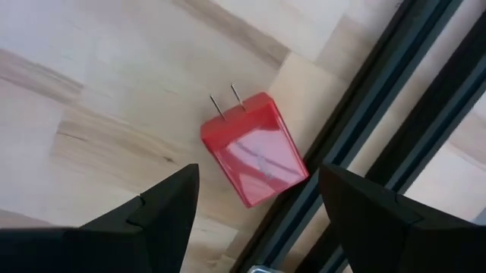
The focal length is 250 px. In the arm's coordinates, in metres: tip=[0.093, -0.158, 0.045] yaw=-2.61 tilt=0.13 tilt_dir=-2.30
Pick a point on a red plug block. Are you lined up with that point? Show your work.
Red plug block: at (245, 136)
Where the gripper would land: (252, 147)
Error right in the image ≈ -0.004 m
Error up in the image ≈ 0.007 m
Image right, in the arm's axes = (cos(yaw), sin(yaw)) = (cos(-2.61), sin(-2.61)) = (-0.862, -0.507)
Image up, in the arm's axes = (-sin(yaw), cos(yaw)) = (0.507, -0.862)
Move = error right * image right + error up * image up = -0.004 * (-0.862, -0.507) + 0.007 * (0.507, -0.862) = (0.007, -0.004) m
Target = tip + move = (0.093, -0.158) + (0.007, -0.004) = (0.100, -0.162) m
Distance to move = sqrt(0.007^2 + (-0.004)^2) = 0.008 m
Lined up (within 0.02 m)? 0.008 < 0.02, so yes
